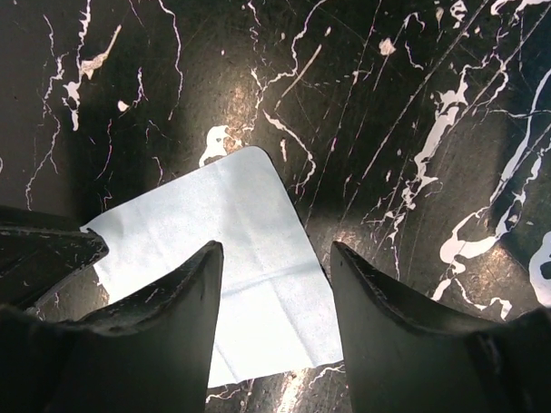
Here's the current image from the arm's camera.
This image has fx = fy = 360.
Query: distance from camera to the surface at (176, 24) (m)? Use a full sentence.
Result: Seen from the camera, the surface at (176, 24) lies at a depth of 0.170 m.
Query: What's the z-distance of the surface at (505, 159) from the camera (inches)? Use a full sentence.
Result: The camera sees the surface at (505, 159) at a depth of 6.1 in.
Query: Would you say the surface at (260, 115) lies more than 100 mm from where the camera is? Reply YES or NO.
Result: YES
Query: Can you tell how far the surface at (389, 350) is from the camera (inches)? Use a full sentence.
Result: Relative to the camera, the surface at (389, 350) sits at a depth of 2.8 in.
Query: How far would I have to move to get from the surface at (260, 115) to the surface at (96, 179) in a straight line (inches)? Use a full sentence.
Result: The Euclidean distance from the surface at (260, 115) to the surface at (96, 179) measures 4.2 in.
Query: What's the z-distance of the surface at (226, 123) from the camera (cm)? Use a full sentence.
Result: In camera coordinates, the surface at (226, 123) has a depth of 18.0 cm.
